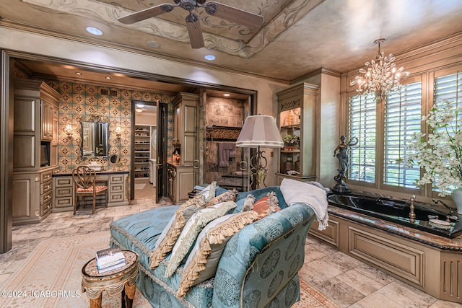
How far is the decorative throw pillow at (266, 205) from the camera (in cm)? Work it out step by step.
Edge pixels: (253, 210), (278, 200)
True size ≈ 22.7 cm
Apparent size = √((278 - 253)² + (210 - 200)²) = 27 px
Focal length ≈ 200 px
Depth = focal length · true size / apparent size = 200 · 22.7 / 27 = 168.1 cm
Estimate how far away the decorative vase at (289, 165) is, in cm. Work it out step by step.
Edge pixels: (287, 157), (287, 171)
True size ≈ 31.6 cm
Apparent size = 171 - 157 = 14 px
Depth = focal length · true size / apparent size = 200 · 31.6 / 14 = 451.4 cm
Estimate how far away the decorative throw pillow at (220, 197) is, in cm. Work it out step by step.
Edge pixels: (207, 206), (237, 191)
True size ≈ 33.6 cm
Apparent size = √((237 - 207)² + (206 - 191)²) = 34 px
Depth = focal length · true size / apparent size = 200 · 33.6 / 34 = 197.6 cm
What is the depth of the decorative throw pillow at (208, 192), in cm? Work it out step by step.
Edge pixels: (199, 194), (215, 181)
True size ≈ 23.4 cm
Apparent size = √((215 - 199)² + (194 - 181)²) = 21 px
Depth = focal length · true size / apparent size = 200 · 23.4 / 21 = 222.9 cm
